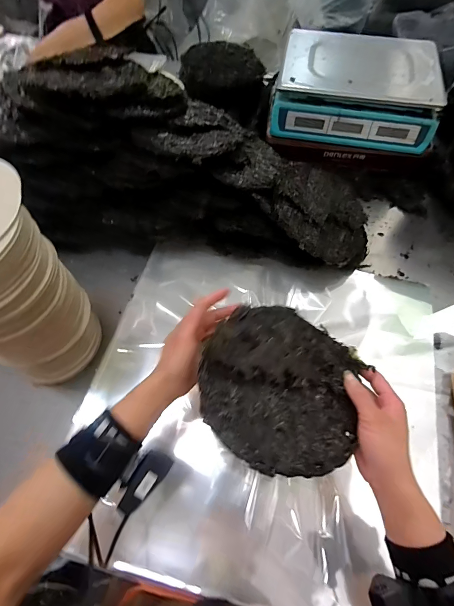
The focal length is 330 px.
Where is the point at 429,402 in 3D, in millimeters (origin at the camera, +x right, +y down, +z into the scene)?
(330, 163, 535)

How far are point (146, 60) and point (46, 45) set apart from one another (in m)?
0.271

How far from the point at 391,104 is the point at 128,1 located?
779 mm

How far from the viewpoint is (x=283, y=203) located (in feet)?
1.876

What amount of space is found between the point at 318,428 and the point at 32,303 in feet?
1.200

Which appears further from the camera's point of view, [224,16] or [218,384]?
[224,16]

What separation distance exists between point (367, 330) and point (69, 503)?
1.740 feet

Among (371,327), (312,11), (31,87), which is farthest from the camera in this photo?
(312,11)

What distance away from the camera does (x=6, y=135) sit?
515 mm

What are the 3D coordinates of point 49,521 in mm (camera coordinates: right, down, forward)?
(-169, 208, 313)

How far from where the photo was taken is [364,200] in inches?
29.46

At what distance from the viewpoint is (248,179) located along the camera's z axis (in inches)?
22.66

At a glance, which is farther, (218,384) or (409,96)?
(409,96)

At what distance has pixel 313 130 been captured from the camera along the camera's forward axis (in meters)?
0.707

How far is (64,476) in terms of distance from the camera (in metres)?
0.335

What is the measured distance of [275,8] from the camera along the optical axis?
176.2cm

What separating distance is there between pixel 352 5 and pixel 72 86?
1.434m

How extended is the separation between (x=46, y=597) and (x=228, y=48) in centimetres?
120.7

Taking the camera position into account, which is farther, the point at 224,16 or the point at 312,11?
the point at 224,16

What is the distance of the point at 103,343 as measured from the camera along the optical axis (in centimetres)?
59.7

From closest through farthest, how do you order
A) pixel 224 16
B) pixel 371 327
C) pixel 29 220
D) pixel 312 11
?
pixel 29 220 < pixel 371 327 < pixel 312 11 < pixel 224 16

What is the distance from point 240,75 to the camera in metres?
0.773

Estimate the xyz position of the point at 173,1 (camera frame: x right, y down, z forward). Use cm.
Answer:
(-32.4, -182.4, 198.3)
